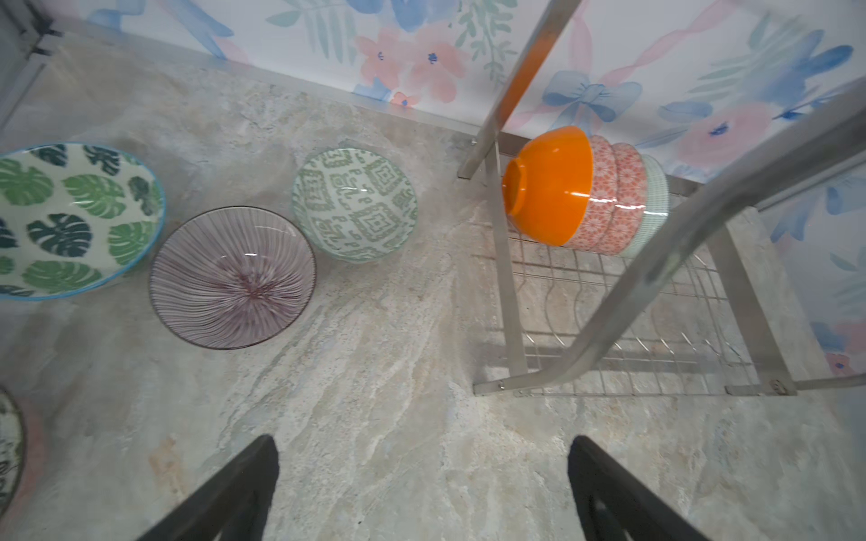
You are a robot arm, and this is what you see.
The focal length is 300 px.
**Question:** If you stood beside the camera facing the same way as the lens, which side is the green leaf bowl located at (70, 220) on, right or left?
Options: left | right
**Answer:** left

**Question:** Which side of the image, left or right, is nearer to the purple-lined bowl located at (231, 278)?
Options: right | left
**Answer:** left

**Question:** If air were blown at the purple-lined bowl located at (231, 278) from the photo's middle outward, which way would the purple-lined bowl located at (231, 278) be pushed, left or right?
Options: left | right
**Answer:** left

